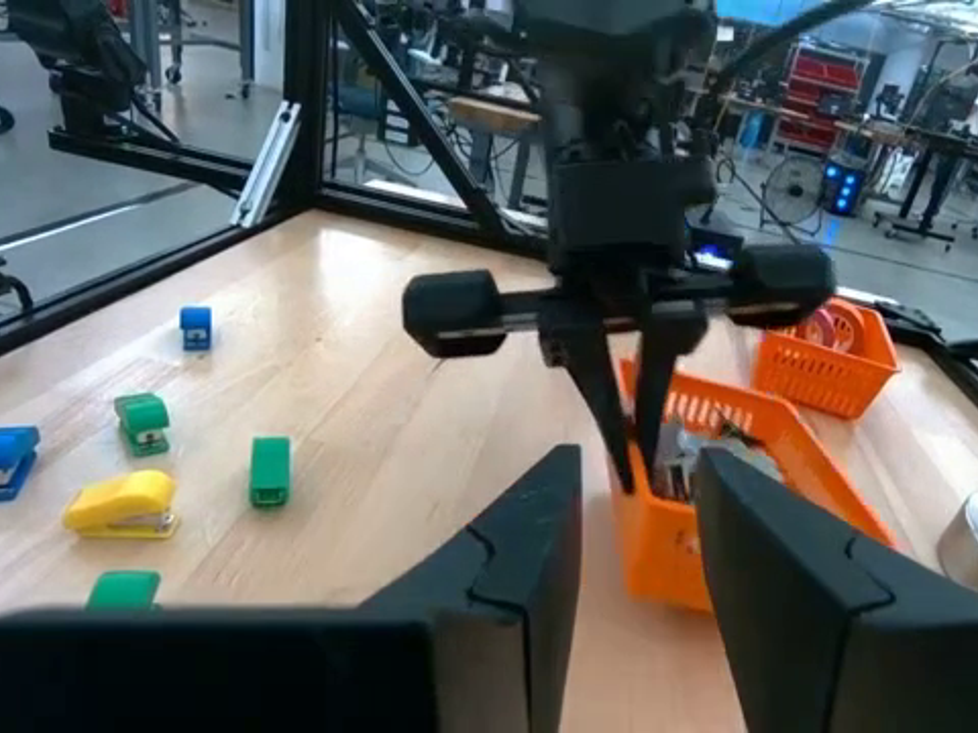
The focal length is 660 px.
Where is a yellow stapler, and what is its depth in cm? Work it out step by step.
Location: (119, 508)
Edge pixels: (70, 504), (170, 504)
Span in pixels = 170 - 70 = 100 px
True span ≈ 3.9 cm
Depth = focal length · true span / span in pixels = 660 · 3.9 / 100 = 25.7 cm
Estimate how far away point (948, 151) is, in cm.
384.5
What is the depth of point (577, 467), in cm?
9.5
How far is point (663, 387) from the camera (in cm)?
29.0
